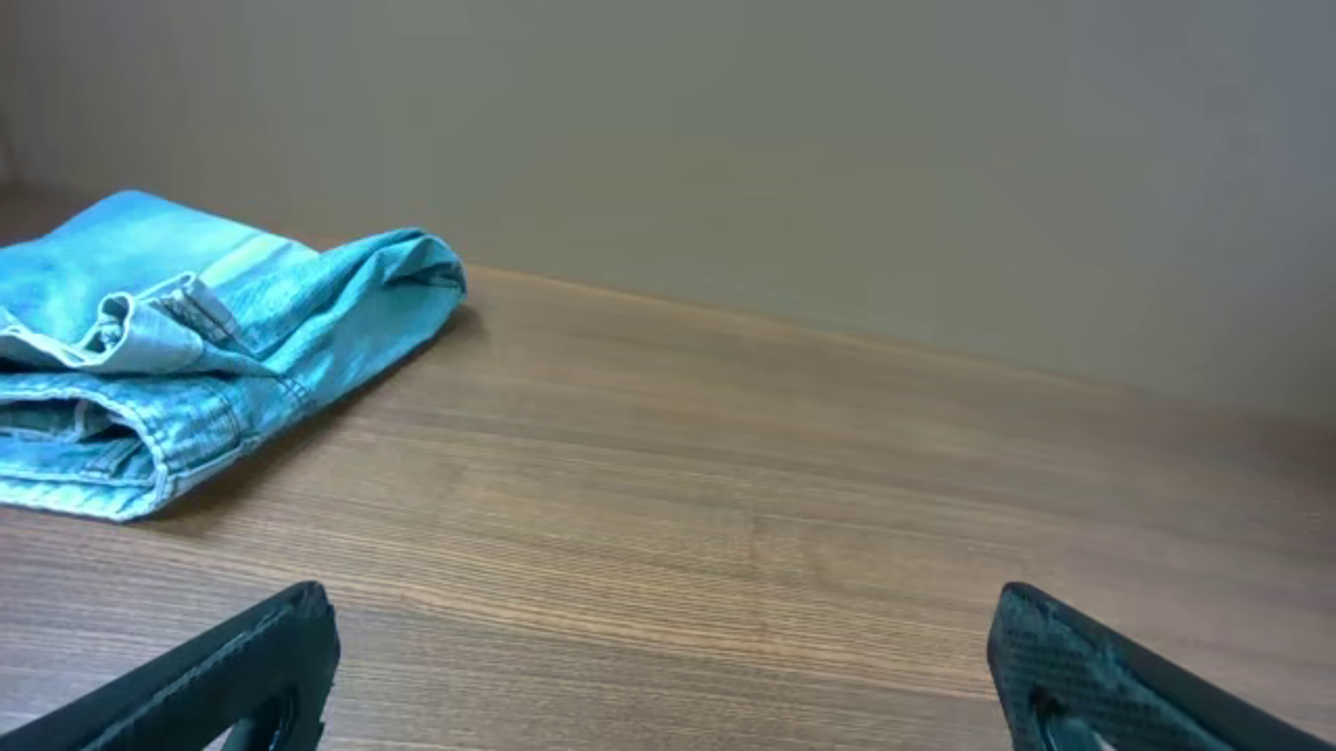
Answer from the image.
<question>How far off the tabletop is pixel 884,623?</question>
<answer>Its height is 0.0cm.</answer>
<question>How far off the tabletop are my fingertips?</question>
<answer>The drop is 17.2cm.</answer>
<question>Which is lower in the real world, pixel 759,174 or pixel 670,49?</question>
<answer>Pixel 759,174 is lower.</answer>
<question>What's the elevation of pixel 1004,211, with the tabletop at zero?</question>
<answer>It's 14.0cm up.</answer>
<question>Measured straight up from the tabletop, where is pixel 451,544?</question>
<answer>It's 0.0cm up.</answer>
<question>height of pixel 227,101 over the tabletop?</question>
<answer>Its height is 9.8cm.</answer>
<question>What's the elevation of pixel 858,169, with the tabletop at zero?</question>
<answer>It's 14.8cm up.</answer>
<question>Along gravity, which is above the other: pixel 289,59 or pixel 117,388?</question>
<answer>It's pixel 289,59.</answer>
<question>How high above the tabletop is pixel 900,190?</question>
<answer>It's 13.8cm up.</answer>
